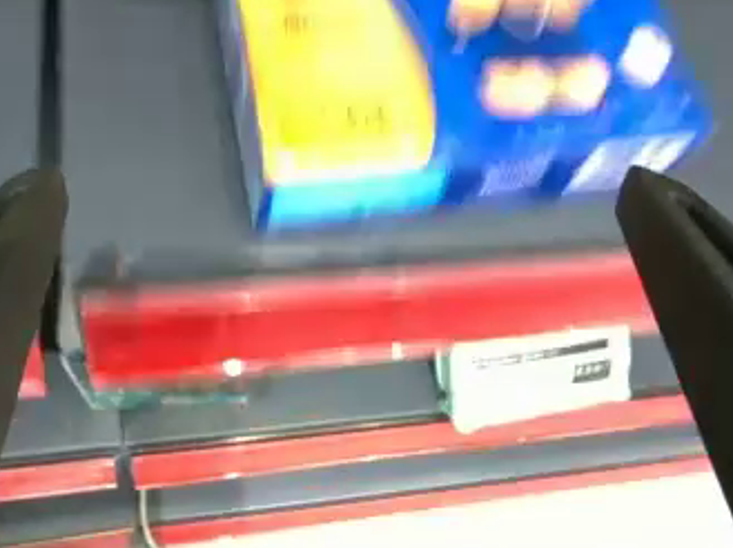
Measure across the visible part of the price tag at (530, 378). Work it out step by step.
True size ≈ 18.3 cm
Edge pixels: (439, 391), (631, 364)
Size in the image = √((631 − 439)² + (391 − 364)²) = 194 px
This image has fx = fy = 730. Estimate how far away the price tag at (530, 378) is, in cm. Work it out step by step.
Distance from the camera = focal length × true size / size in the image = 730 × 18.3 / 194 = 68.9 cm
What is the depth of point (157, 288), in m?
0.254
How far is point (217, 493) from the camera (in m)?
0.691
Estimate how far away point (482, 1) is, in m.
0.260
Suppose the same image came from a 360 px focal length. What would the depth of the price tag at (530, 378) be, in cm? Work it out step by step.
Distance from the camera = focal length × true size / size in the image = 360 × 18.3 / 194 = 34.0 cm
